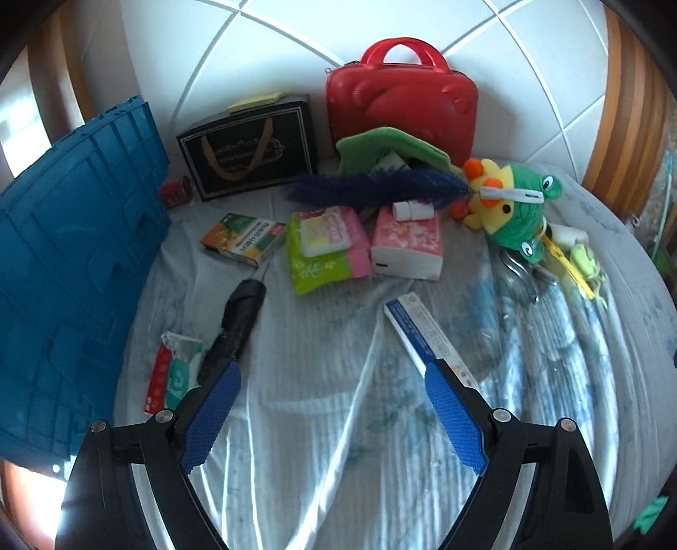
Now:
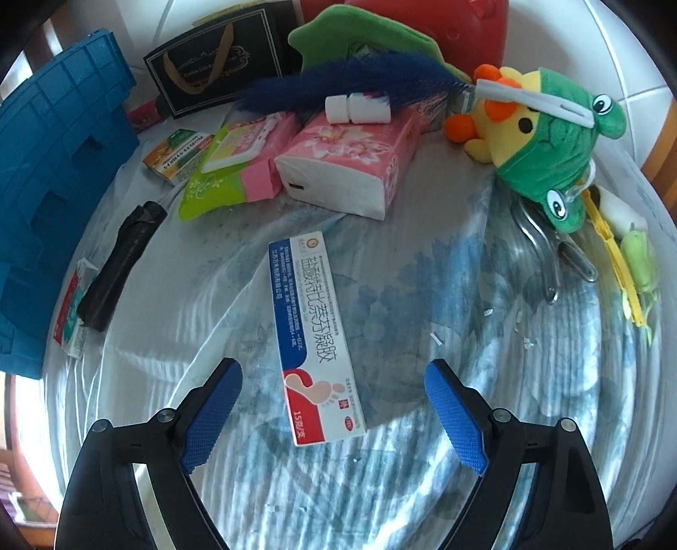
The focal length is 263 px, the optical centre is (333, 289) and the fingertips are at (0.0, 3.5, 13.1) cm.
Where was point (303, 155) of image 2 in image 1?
[393, 246]
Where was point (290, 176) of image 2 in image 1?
[380, 259]
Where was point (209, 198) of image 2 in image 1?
[323, 276]
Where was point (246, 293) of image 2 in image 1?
[377, 336]
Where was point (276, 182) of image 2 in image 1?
[370, 263]
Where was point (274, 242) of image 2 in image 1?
[388, 302]
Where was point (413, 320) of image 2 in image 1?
[471, 330]
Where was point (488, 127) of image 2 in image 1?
[481, 209]
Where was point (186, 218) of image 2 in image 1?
[301, 291]
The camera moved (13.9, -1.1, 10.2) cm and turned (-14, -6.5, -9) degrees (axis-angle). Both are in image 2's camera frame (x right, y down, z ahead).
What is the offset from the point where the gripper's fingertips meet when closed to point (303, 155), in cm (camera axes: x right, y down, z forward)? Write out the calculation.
In image 1: (393, 246)
Lens distortion: large, but it mostly cancels out here
With the camera's turn undone = (393, 246) rotated by (14, 6.5, 9) degrees = (443, 187)
Parallax in x = 443 - 303 = 140 px
Pixels from centre = 443 - 333 = 110 px
Depth = (focal length * move right - pixels from centre * move ahead) / parallax = (263 * 13.9 - 110 * 10.2) / 140 = (3655.7 - 1122) / 140 = 2533.7 / 140 = 18.1 cm
Right of the camera ~ -2.3 cm
Down from the camera ~ -10.2 cm
Offset = (right, down, depth) - fingertips = (-2.3, -10.2, 18.1) - (0.0, 3.5, 13.1) = (-2.3, -13.7, 5.0) cm
Between the fingers? no
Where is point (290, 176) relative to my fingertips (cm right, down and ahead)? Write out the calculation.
In image 1: (380, 259)
Lens distortion: small
With the camera's turn undone = (380, 259) rotated by (14, 6.5, 9) degrees = (425, 200)
Parallax in x = 425 - 290 = 135 px
Pixels from centre = 425 - 333 = 92 px
Depth = (focal length * move right - pixels from centre * move ahead) / parallax = (263 * 13.9 - 92 * 10.2) / 135 = (3655.7 - 938.4) / 135 = 2717.3 / 135 = 20.1 cm
Right of the camera ~ -3.6 cm
Down from the camera ~ -9.4 cm
Offset = (right, down, depth) - fingertips = (-3.6, -9.4, 20.1) - (0.0, 3.5, 13.1) = (-3.6, -12.9, 7.0) cm
Between the fingers? no
